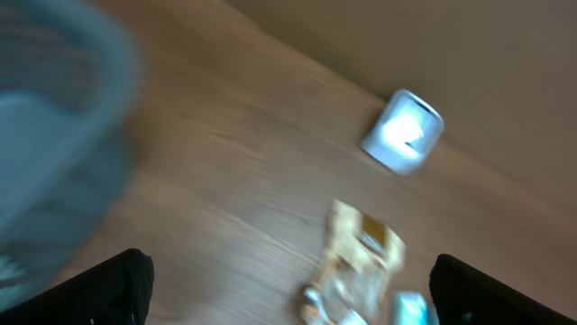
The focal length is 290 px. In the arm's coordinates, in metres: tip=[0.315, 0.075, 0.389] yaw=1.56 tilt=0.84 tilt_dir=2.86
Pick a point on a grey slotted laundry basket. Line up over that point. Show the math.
Grey slotted laundry basket: pixel (67, 51)
Spot straight below the gripper: (213, 266)
Error right in the image: about -0.171 m
Error up in the image: about 0.195 m
Image right, in the arm's axes = (cos(yaw), sin(yaw)) = (cos(1.56), sin(1.56)) = (0.011, 1.000)
Image up, in the arm's axes = (-sin(yaw), cos(yaw)) = (-1.000, 0.011)
Move = error right * image right + error up * image up = -0.171 * (0.011, 1.000) + 0.195 * (-1.000, 0.011) = (-0.197, -0.169) m
New position = tip + move = (0.315, 0.075) + (-0.197, -0.169) = (0.118, -0.094) m
Distance to move = sqrt((-0.197)^2 + (-0.169)^2) = 0.260 m
Lined up before moving (within 0.02 m)? 0.260 >= 0.02, so no
